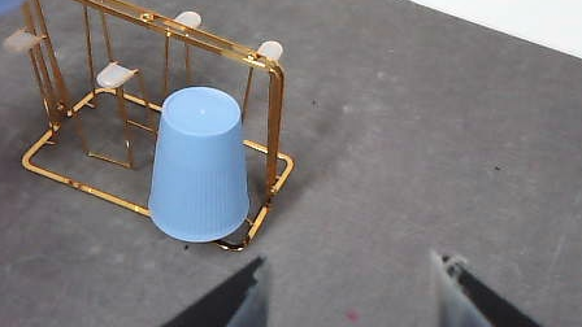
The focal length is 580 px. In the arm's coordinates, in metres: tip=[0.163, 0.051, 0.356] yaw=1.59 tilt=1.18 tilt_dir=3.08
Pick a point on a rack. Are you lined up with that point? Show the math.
Rack: pixel (157, 17)
Spot straight below the gripper: below the image
Offset right in the image ≈ -0.129 m
Offset up in the image ≈ 0.329 m
Image right, in the arm's axes = (cos(yaw), sin(yaw)) = (cos(1.59), sin(1.59)) = (-0.019, 1.000)
Image up, in the arm's axes = (-sin(yaw), cos(yaw)) = (-1.000, -0.019)
Move = offset right × image right + offset up × image up = -0.129 × (-0.019, 1.000) + 0.329 × (-1.000, -0.019) = (-0.327, -0.135) m
New position = tip + move = (0.163, 0.051) + (-0.327, -0.135) = (-0.164, -0.084) m
Distance to move = √((-0.327)² + (-0.135)²) = 0.354 m
Lined up (within 0.02 m)? 0.354 ≥ 0.02, so no
